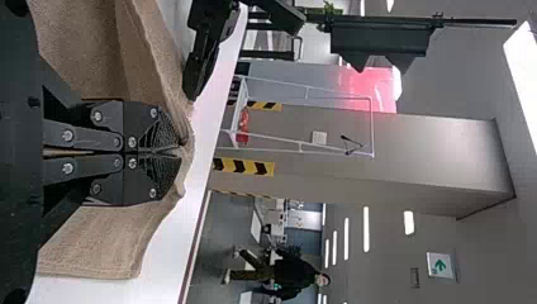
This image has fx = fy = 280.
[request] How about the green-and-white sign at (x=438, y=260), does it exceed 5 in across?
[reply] yes
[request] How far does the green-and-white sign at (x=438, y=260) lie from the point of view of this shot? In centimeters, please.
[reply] About 277.0 cm from the camera.
